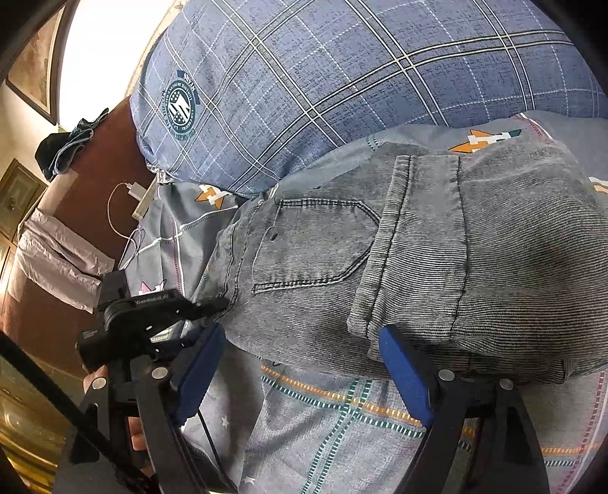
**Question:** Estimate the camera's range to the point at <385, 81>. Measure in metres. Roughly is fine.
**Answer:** The range from the camera to the point at <385, 81> is 0.23 metres.

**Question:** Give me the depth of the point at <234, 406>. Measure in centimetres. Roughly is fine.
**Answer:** The z-distance from the camera to the point at <234, 406> is 24 centimetres.

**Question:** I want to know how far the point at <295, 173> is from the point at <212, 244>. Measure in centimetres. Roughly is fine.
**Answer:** In the real scene, the point at <295, 173> and the point at <212, 244> are separated by 22 centimetres, point to point.

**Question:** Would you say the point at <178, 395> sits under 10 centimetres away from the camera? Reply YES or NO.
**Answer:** YES

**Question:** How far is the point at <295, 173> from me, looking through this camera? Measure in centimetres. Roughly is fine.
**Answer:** The point at <295, 173> sits 40 centimetres from the camera.

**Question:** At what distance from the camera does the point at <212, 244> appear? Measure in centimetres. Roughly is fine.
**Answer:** In camera coordinates, the point at <212, 244> has a depth of 47 centimetres.

